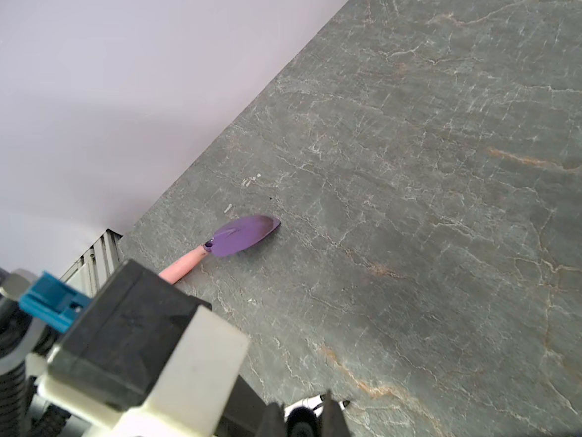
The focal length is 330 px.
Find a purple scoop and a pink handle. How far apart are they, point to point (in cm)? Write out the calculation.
Purple scoop: at (238, 235), depth ≈ 46.1 cm
Pink handle: at (185, 264), depth ≈ 48.9 cm
Difference in the image plane ≈ 9.2 cm
Depth difference = 48.9 - 46.1 = 2.8 cm
Distance = √(difference in the image plane² + depth difference²) = √(9.2² + 2.8²) = 9.6 cm
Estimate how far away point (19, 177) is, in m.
0.55
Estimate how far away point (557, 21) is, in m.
0.38
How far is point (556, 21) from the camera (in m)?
0.38
